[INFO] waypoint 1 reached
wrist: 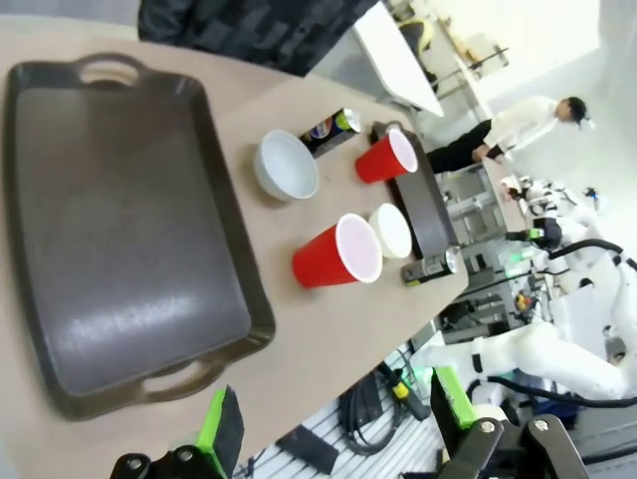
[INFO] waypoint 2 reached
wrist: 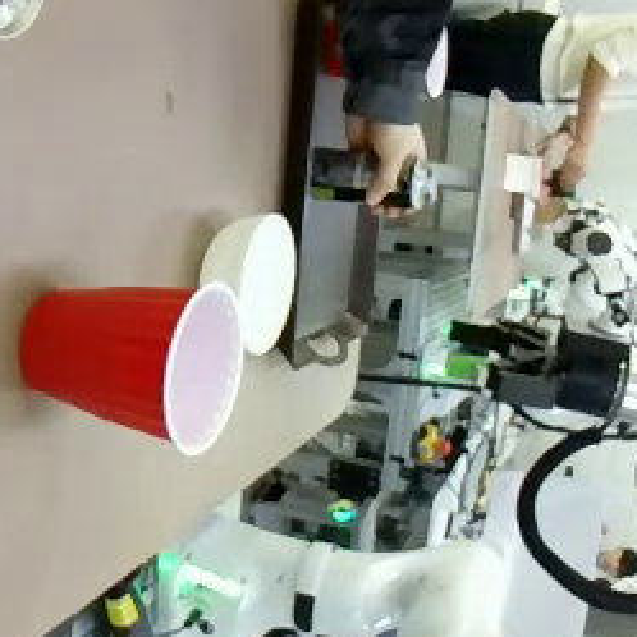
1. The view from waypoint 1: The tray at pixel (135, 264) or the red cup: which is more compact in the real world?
the red cup
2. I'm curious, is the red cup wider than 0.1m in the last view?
no
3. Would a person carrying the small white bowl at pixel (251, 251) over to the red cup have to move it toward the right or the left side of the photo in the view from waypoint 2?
left
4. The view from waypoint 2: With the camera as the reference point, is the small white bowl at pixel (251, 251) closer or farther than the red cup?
farther
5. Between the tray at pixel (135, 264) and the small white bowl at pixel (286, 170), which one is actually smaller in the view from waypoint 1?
the small white bowl
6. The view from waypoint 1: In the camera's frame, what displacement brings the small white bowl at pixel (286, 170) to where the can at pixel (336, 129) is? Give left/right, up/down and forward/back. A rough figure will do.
0.08m to the right / 0.07m up / 0.00m forward
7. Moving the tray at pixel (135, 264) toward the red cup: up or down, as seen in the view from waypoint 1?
up
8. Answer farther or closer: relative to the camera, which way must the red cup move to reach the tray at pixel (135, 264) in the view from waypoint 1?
closer
